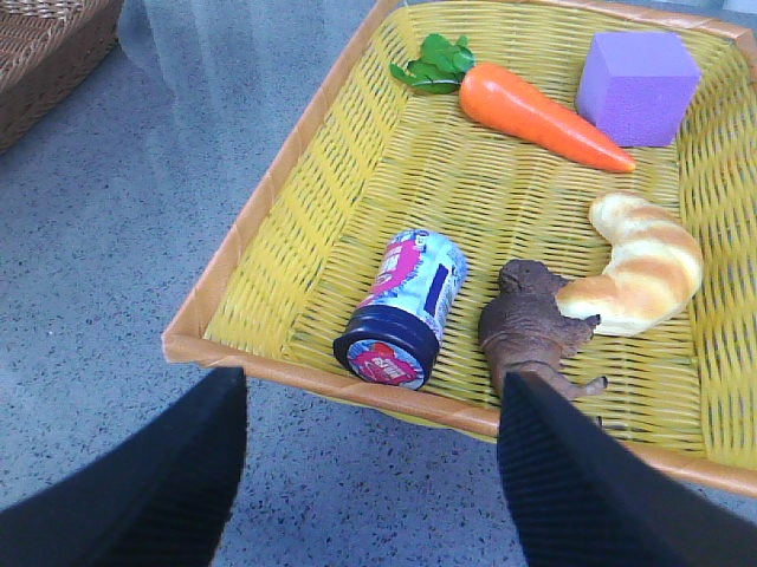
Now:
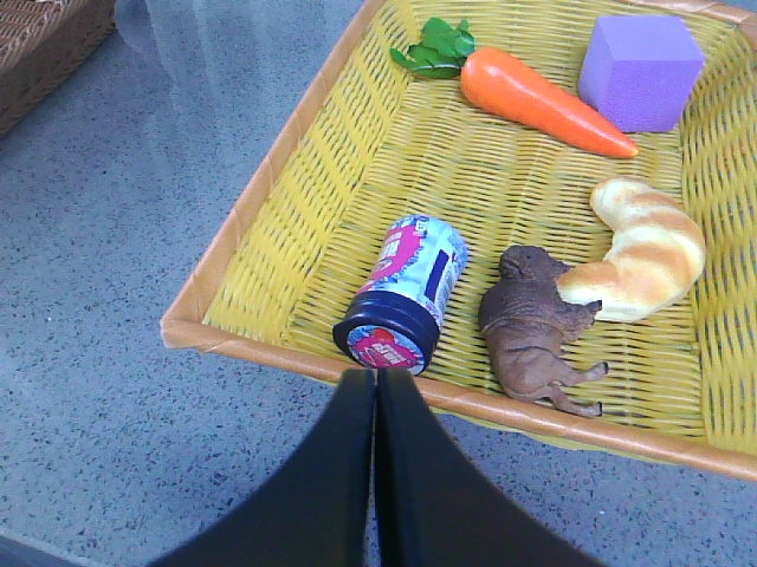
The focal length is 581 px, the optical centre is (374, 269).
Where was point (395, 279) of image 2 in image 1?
[395, 293]
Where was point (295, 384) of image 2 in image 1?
[295, 398]
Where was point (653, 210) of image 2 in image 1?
[651, 225]
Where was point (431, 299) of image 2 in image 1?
[430, 313]
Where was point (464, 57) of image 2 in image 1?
[463, 72]
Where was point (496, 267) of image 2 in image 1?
[495, 281]
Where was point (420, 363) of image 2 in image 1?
[420, 377]
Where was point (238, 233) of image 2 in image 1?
[239, 247]
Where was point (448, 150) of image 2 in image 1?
[448, 164]
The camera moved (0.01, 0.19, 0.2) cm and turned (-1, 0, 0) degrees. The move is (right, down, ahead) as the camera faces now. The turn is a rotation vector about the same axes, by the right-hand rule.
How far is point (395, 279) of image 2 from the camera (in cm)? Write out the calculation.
Match in image 1: (395, 293)
Lens distortion: small
With the camera's turn undone = (395, 293) rotated by (1, 0, 0) degrees = (395, 283)
Parallax in y = 283 − 279 = 4 px, too small to triangulate
Depth ≈ 28.3 cm
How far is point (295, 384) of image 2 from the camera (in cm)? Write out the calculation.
Match in image 1: (295, 398)
Lens distortion: small
With the camera's turn undone = (295, 398) rotated by (1, 0, 0) degrees = (295, 387)
Parallax in y = 387 − 384 = 3 px, too small to triangulate
Depth ≈ 31.3 cm
